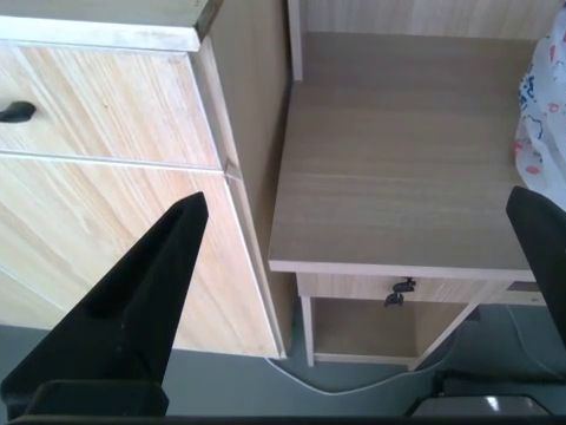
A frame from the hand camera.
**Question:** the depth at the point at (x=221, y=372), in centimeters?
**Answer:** 104.0 centimeters

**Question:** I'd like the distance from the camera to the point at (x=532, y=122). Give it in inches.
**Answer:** 19.6 inches

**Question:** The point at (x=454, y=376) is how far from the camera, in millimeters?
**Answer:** 988 millimeters

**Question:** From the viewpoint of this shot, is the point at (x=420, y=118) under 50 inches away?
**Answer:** Yes

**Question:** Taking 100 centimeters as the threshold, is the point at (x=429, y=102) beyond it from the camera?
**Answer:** No

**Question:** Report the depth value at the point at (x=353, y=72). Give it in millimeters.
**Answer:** 628 millimeters

